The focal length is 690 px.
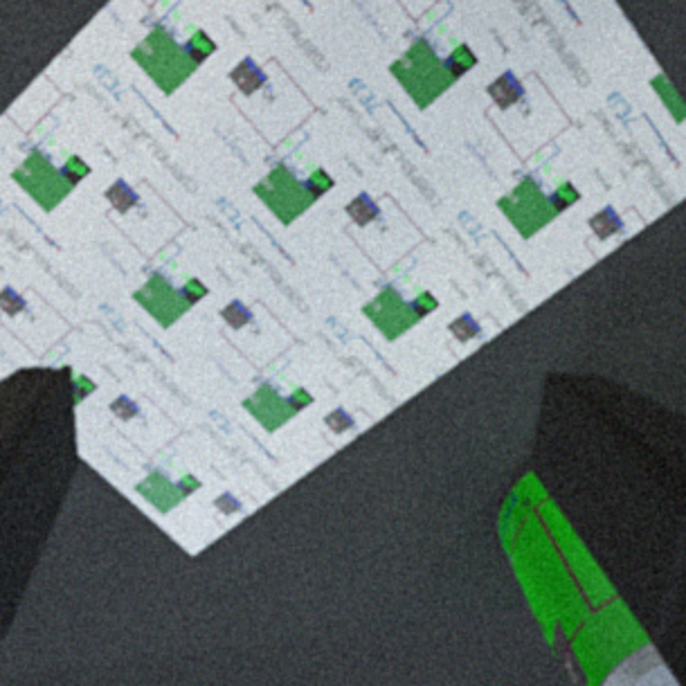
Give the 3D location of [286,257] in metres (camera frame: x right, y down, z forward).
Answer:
(-0.025, -0.037, 0.293)

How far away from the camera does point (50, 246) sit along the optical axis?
28.0 cm

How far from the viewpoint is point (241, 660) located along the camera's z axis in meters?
1.63

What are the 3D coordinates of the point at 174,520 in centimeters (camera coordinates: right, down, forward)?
(-8.5, 8.9, 34.4)

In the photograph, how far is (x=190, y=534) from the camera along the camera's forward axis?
348mm

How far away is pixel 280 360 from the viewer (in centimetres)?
31.3

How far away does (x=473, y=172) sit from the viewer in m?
0.29

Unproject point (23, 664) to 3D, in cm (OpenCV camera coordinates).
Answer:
(-17.7, 17.8, 37.5)

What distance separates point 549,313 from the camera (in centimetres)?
31.7

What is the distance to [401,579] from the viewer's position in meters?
0.37

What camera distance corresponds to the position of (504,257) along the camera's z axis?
30.4 centimetres

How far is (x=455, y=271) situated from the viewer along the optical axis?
0.30 metres
